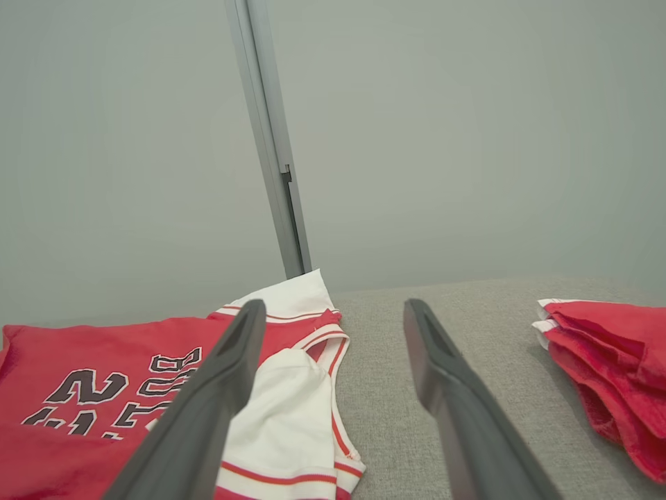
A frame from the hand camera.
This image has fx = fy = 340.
Operator: Is point x=421, y=145 further back in the scene than point x=593, y=432?
Robot: yes
Operator: Depth of point x=236, y=478 from the viewer?
Robot: about 19.3 cm
Operator: Can you tell how far point x=19, y=355 is from the camera?
Robot: about 37.1 cm
Operator: Let me check the distance from point x=593, y=432 to point x=19, y=355.
Robot: about 55.9 cm
Operator: How far into the scene is point x=176, y=174, counting from the camera?
Robot: about 74.7 cm
Operator: What's the distance from my viewpoint to point x=363, y=172?
Robot: about 70.7 cm
Operator: need distance point x=176, y=174 to point x=596, y=473
Robot: about 80.4 cm
Operator: Estimate the distance that separates point x=421, y=145 and point x=236, y=478.
Robot: about 63.2 cm
